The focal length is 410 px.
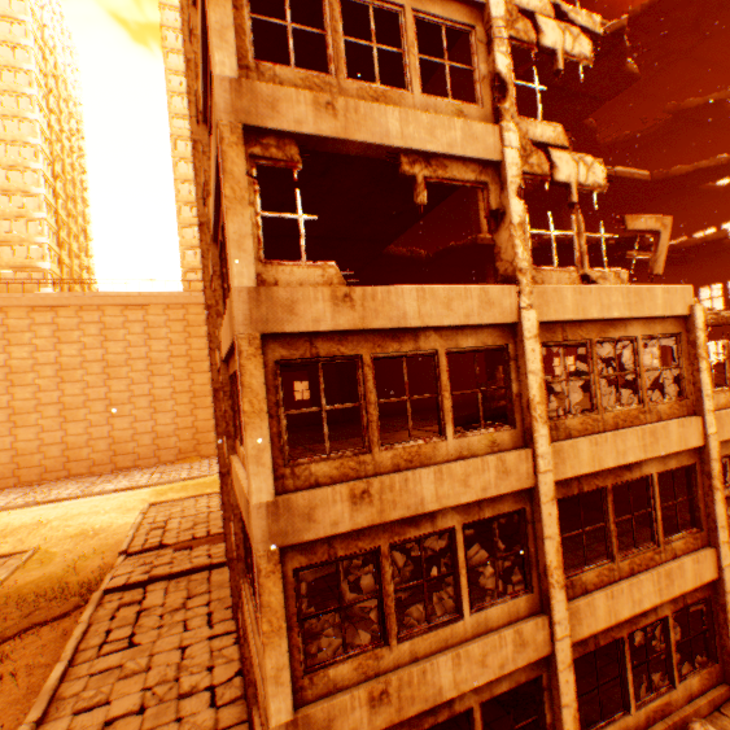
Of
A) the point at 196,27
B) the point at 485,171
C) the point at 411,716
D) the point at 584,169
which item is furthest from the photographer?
the point at 196,27

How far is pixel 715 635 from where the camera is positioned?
9124mm

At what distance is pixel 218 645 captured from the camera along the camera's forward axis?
1336cm

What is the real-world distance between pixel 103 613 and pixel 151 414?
3264 centimetres

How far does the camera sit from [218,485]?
35565mm

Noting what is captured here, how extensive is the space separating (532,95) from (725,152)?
1315 cm

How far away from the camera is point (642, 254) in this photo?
16436mm

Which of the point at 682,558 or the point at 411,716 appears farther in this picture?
the point at 682,558

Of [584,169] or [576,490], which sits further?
[584,169]

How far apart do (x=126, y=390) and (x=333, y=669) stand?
4608cm

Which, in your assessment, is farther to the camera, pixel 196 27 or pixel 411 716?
pixel 196 27

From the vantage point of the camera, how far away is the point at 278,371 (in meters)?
6.15

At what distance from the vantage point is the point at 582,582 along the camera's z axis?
7851mm

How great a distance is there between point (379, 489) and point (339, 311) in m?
2.80

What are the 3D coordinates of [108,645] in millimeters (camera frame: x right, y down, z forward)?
(-8503, 9312, 14045)

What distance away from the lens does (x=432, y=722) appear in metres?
6.57

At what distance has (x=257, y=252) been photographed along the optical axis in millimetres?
6092

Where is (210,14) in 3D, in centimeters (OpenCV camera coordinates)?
(-216, -493, 597)

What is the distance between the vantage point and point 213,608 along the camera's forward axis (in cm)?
1560

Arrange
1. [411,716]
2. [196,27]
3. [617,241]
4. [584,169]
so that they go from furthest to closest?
1. [617,241]
2. [196,27]
3. [584,169]
4. [411,716]

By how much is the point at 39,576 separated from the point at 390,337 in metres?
25.4

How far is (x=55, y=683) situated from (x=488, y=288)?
15.9m

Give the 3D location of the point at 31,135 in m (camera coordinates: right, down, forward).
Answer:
(-39.83, -27.50, 51.51)
